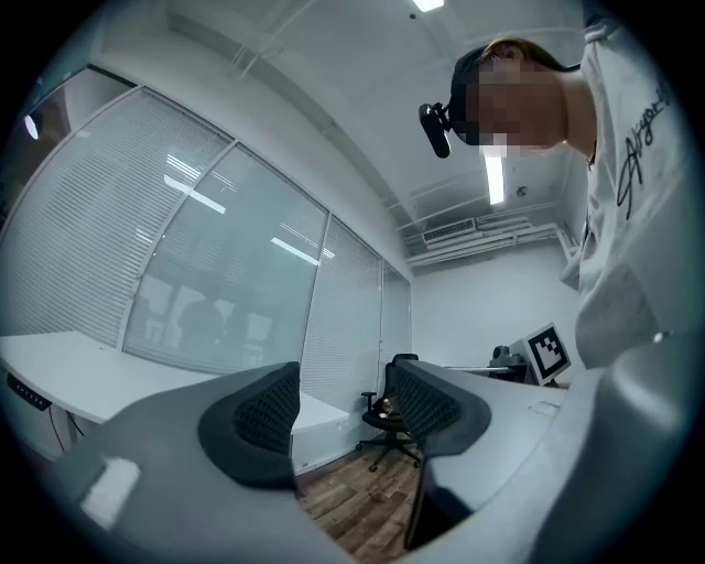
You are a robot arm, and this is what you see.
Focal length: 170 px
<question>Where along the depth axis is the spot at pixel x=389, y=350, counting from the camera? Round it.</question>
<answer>2.1 m</answer>
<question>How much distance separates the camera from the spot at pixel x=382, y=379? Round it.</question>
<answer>1.9 m</answer>
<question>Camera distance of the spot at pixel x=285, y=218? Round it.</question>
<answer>1.2 m</answer>
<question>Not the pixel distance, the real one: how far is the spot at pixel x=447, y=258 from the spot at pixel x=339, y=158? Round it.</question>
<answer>2.4 m</answer>
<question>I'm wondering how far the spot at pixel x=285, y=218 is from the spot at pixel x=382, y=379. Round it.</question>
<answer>2.1 m</answer>
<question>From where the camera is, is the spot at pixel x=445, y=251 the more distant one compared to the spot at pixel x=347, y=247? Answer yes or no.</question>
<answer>Yes</answer>
